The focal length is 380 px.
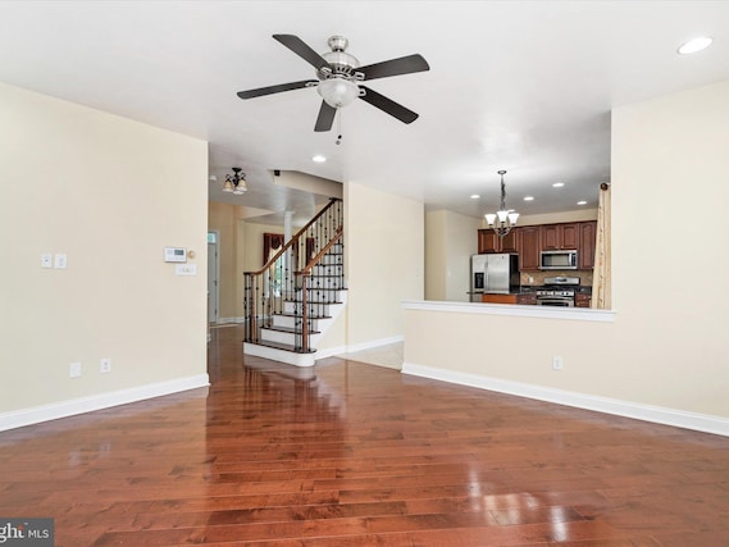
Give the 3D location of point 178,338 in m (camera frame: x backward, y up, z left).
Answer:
(-3.93, -0.67, 1.90)

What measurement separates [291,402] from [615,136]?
12.2 ft

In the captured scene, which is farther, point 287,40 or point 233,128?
point 233,128

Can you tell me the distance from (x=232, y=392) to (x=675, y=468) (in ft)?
11.9

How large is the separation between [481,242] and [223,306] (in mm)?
6293

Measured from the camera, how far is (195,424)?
9.93 ft

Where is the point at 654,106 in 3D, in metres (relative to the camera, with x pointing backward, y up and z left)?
(-3.02, 1.36, -2.37)

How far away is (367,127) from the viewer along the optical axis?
3.67m

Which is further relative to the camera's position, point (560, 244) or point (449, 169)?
point (560, 244)

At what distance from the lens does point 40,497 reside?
2.03 metres

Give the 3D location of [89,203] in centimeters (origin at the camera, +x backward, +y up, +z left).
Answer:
(-337, 61, 240)

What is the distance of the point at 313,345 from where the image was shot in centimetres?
540

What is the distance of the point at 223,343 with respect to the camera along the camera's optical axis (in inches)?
258

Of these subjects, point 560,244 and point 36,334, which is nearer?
point 36,334

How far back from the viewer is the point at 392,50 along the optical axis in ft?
7.87

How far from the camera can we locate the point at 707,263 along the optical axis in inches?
110

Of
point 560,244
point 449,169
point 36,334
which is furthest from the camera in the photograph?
point 560,244

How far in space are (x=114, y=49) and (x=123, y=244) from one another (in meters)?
1.73

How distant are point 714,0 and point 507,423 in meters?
2.92

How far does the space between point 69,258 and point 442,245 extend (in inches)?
254

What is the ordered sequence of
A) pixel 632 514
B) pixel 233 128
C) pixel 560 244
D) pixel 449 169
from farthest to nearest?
pixel 560 244 → pixel 449 169 → pixel 233 128 → pixel 632 514

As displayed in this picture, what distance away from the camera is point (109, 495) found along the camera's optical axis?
2049 mm

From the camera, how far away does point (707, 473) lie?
2186mm
